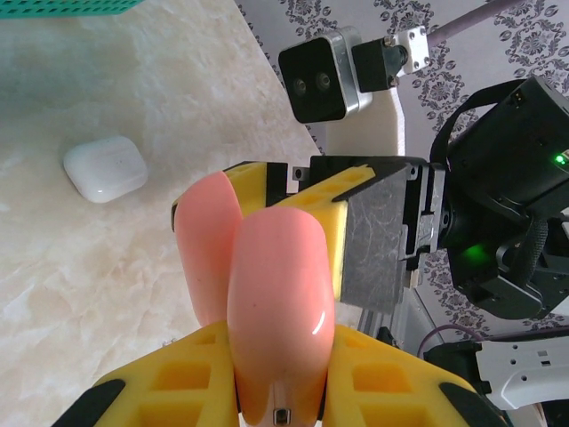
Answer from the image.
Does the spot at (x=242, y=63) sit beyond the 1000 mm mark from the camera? no
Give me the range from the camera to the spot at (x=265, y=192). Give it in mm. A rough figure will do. about 203 mm
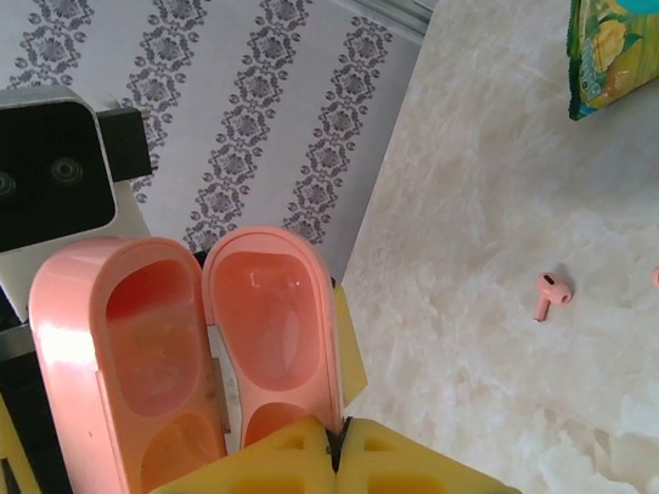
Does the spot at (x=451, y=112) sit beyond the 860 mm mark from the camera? no
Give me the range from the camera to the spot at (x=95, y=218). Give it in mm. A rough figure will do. about 153 mm
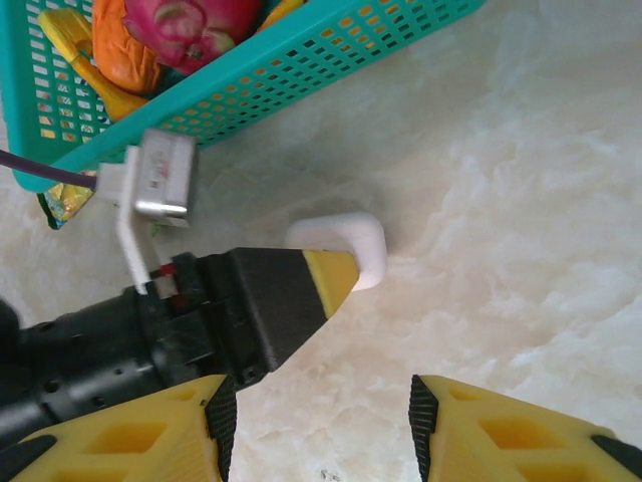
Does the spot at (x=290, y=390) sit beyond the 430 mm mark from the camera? no
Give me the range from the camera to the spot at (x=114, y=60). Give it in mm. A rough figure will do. about 301 mm
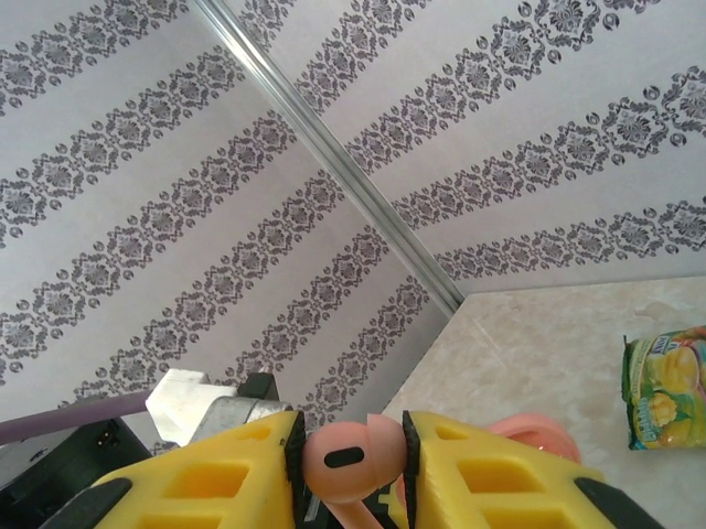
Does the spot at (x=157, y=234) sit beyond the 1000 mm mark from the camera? no
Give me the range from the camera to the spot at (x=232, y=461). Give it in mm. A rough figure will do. about 69 mm
